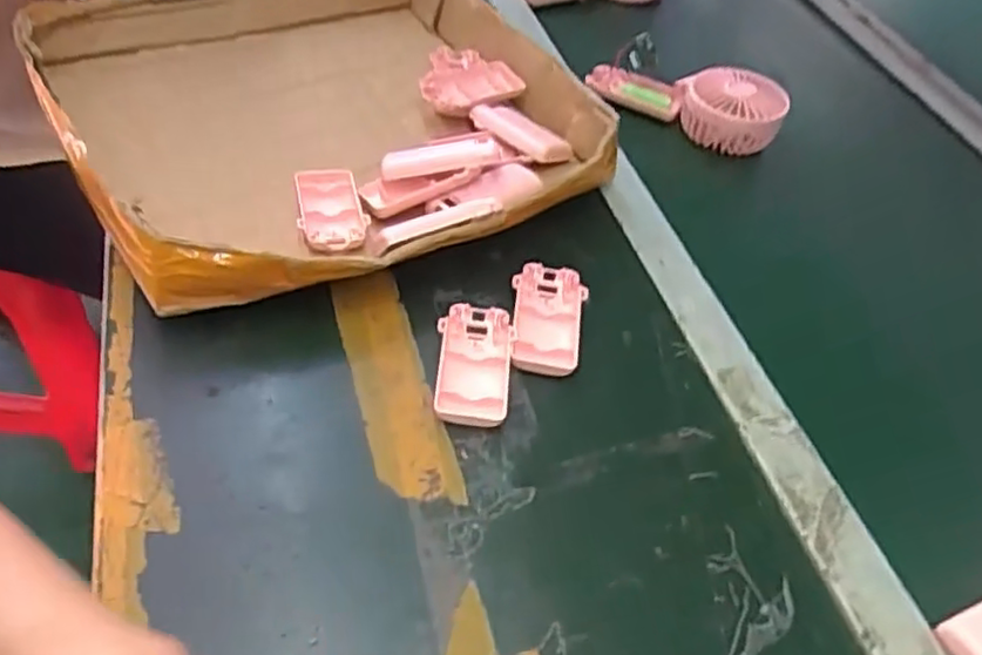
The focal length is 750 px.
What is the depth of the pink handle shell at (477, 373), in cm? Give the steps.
Opposite edges: (476, 306), (470, 426)
True size ~ 7.8 cm
Apparent size = sqrt((476 - 470)**2 + (426 - 306)**2) = 120 px
Distance from the camera = focal length * true size / apparent size = 750 * 7.8 / 120 = 48.8 cm
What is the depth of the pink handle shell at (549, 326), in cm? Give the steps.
Opposite edges: (549, 267), (549, 376)
True size ~ 7.6 cm
Apparent size = 376 - 267 = 109 px
Distance from the camera = focal length * true size / apparent size = 750 * 7.6 / 109 = 52.3 cm
